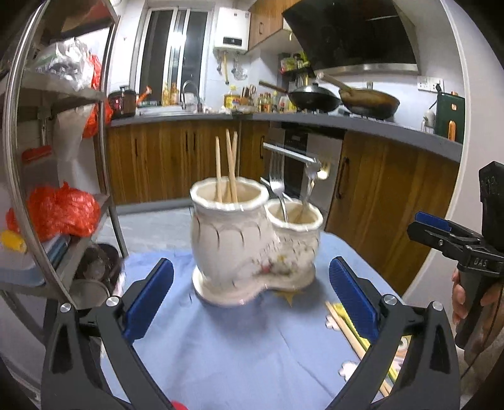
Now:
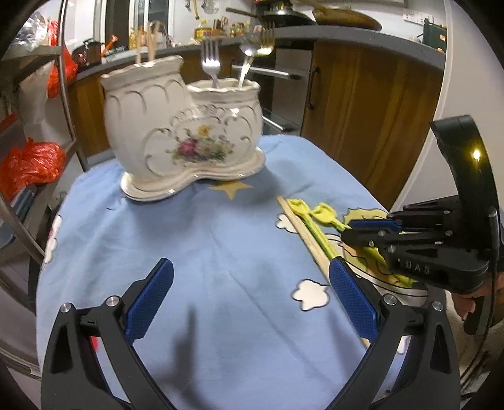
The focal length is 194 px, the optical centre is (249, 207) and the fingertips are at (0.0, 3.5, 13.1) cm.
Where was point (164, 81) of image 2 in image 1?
[258, 219]
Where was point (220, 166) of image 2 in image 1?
[285, 281]
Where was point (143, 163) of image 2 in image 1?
[230, 281]
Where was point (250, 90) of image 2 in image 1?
[319, 227]
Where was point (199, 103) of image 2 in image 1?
[280, 236]
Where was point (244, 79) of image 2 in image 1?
[306, 204]
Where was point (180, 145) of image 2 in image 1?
[261, 268]
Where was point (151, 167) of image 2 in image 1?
[236, 284]
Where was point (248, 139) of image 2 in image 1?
[311, 262]
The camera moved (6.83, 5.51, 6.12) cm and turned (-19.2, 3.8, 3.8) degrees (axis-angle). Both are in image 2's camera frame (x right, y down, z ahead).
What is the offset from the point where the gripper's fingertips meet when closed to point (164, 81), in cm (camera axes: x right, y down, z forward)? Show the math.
In image 1: (258, 219)
Lens distortion: too large to triangulate
Estimated depth ≈ 12.9 cm
Right of the camera ≈ -7.3 cm
Down from the camera ≈ -10.7 cm
Offset = (right, down, depth) - fingertips = (-7.3, -10.7, 12.9) - (0.0, 3.5, 13.1) = (-7.3, -14.2, -0.2) cm
Between the fingers? no
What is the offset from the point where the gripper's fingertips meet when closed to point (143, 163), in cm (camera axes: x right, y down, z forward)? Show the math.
In image 1: (230, 281)
Lens distortion: too large to triangulate
Estimated depth ≈ 16.1 cm
Right of the camera ≈ -10.0 cm
Down from the camera ≈ -4.1 cm
Offset = (right, down, depth) - fingertips = (-10.0, -4.1, 16.1) - (0.0, 3.5, 13.1) = (-10.0, -7.6, 3.0) cm
Between the fingers? no
